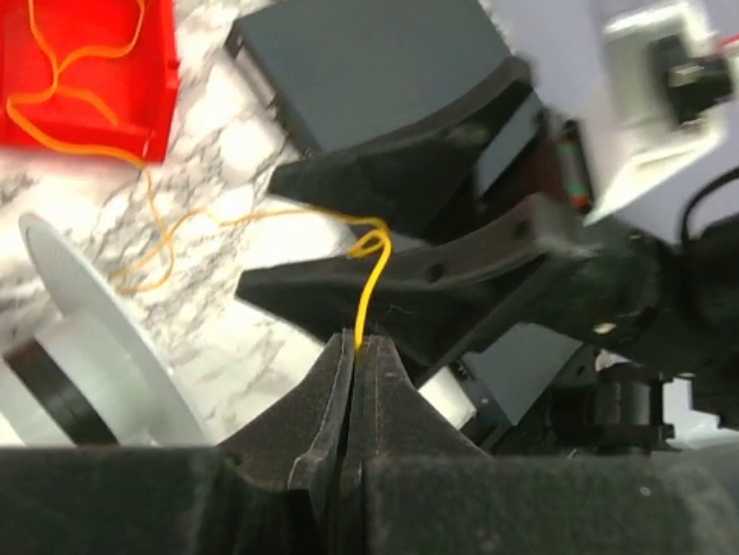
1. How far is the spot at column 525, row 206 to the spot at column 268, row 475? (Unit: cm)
Roughly 14.2 centimetres.
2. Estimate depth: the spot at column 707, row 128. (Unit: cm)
That's 17.9 centimetres.
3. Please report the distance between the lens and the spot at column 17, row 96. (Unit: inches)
The camera is 17.6 inches from the spot at column 17, row 96.
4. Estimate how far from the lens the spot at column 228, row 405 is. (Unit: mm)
Around 480 millimetres.
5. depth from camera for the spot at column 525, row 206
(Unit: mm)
Somewhere near 186 millimetres.
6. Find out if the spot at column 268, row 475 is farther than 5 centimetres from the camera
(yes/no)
Yes.
